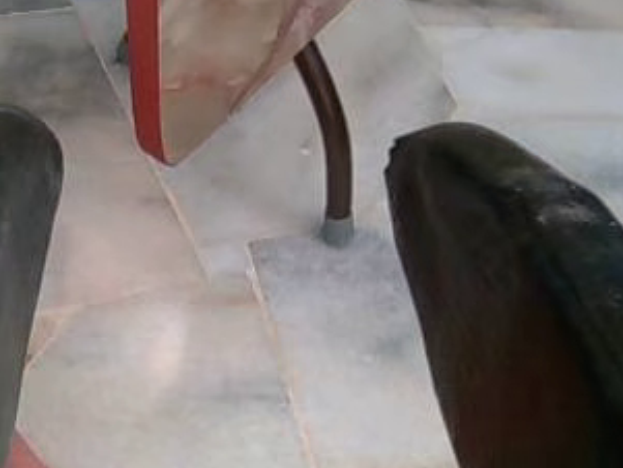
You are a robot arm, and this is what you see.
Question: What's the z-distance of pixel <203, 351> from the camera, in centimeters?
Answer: 65.3 centimeters

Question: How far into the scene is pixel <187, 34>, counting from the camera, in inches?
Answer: 14.8 inches

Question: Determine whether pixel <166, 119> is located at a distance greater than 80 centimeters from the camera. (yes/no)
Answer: No

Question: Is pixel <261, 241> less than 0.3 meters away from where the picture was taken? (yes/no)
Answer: No

